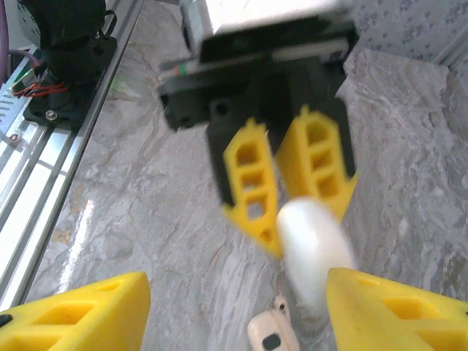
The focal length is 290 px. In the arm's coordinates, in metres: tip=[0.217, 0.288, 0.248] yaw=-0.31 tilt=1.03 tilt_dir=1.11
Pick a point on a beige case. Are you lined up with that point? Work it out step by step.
Beige case: pixel (270, 332)
Going straight down, the gripper lands at: (182, 333)
Offset right in the image ~ 0.085 m
Offset up in the image ~ 0.000 m
Image right, in the arm's axes = (cos(yaw), sin(yaw)) = (cos(-0.31), sin(-0.31)) = (0.952, -0.305)
Image up, in the arm's axes = (-sin(yaw), cos(yaw)) = (0.305, 0.952)
Move = offset right * image right + offset up * image up = 0.085 * (0.952, -0.305) + 0.000 * (0.305, 0.952) = (0.081, -0.026) m
New position = tip + move = (0.217, 0.288) + (0.081, -0.026) = (0.298, 0.262) m
Distance to move = sqrt(0.081**2 + (-0.026)**2) = 0.085 m
Lined up (within 0.02 m)? 0.085 >= 0.02, so no
